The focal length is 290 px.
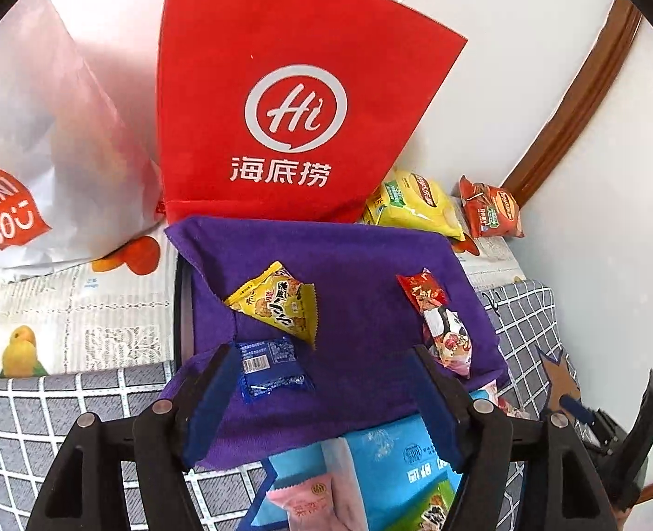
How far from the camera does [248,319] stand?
0.818 feet

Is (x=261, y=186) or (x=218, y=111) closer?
(x=218, y=111)

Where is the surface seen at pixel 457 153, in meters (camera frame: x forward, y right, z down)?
(0.469, 0.247, -0.212)

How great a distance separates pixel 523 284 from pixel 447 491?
0.41 m

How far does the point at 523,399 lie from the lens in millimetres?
296

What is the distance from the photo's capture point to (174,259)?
26.7 centimetres

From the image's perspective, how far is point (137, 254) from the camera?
9.96 inches

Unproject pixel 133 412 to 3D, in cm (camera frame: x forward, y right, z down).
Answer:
(16.4, -15.1, 11.4)

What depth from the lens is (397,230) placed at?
0.35 metres

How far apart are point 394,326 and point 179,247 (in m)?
0.23

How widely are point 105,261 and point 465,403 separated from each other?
1.050 ft

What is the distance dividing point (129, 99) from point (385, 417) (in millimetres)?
416

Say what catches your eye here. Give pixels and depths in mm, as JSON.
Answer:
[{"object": "purple cloth", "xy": [356, 278], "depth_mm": 315}]

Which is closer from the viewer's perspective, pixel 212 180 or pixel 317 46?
pixel 317 46

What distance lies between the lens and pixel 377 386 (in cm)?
25.0

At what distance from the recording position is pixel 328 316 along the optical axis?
280 millimetres

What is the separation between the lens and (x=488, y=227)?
47.0 centimetres

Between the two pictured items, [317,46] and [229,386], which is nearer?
[229,386]
